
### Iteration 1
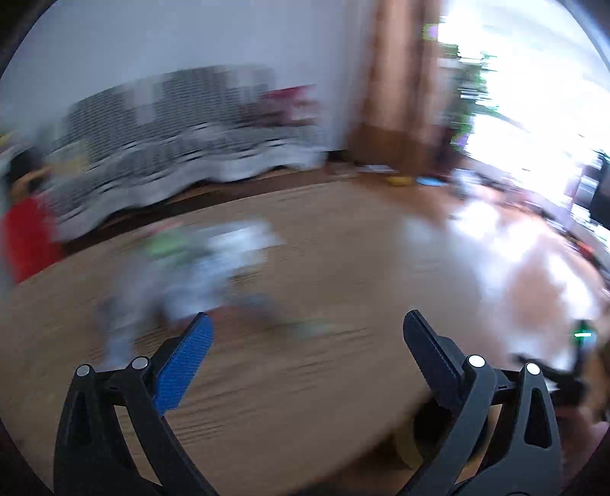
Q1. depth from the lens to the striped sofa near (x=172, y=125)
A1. 108.9 cm

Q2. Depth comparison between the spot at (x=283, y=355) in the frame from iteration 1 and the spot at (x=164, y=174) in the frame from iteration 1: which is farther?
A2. The spot at (x=164, y=174) in the frame from iteration 1

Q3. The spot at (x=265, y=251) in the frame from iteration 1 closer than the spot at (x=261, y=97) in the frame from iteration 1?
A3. Yep


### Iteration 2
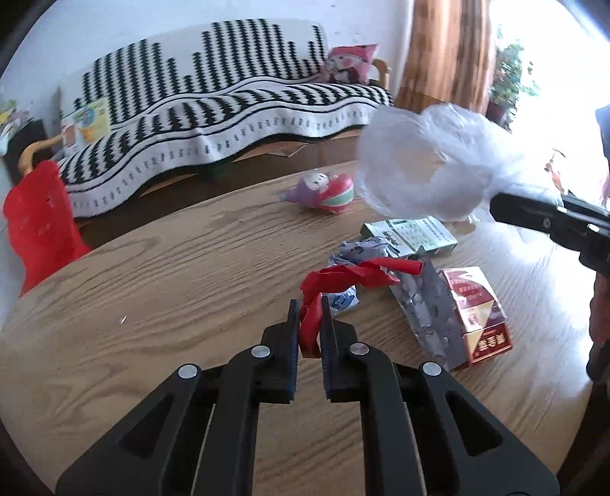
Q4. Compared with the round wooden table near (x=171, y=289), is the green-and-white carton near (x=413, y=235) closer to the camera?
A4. Nope

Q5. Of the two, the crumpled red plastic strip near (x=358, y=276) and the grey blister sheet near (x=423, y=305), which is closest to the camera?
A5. The crumpled red plastic strip


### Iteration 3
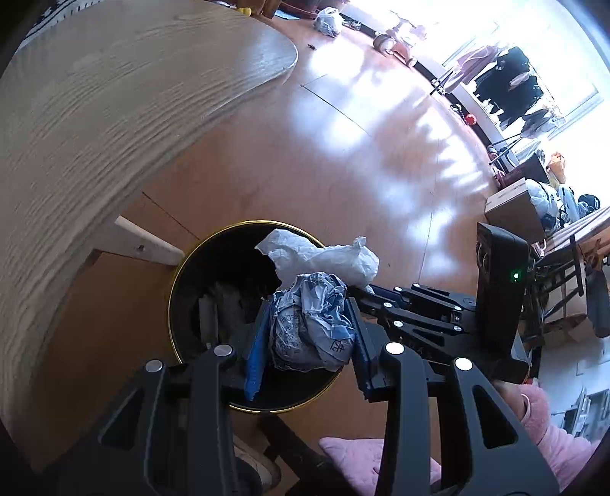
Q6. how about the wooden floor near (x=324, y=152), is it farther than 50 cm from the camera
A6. Yep

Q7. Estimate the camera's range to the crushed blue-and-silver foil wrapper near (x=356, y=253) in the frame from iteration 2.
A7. 19.0 cm

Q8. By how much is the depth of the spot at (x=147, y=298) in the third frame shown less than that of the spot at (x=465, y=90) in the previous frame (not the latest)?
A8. 87.7 cm

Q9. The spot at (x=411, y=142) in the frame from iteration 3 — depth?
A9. 109.2 cm

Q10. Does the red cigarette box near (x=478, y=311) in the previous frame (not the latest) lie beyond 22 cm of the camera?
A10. Nope

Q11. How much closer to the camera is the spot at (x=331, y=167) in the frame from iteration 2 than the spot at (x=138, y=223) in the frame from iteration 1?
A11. 43.9 cm

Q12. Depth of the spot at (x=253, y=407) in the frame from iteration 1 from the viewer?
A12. 20.5 cm

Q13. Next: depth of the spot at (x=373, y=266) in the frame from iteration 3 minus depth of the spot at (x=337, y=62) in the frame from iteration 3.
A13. -95.8 cm

